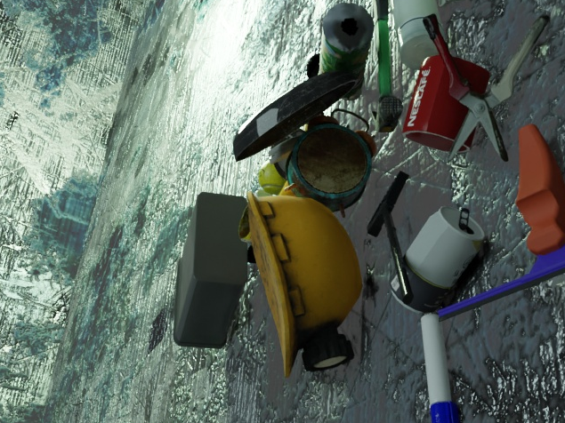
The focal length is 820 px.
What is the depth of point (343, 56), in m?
1.152
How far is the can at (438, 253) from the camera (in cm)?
91.3
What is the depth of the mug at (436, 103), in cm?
100.5
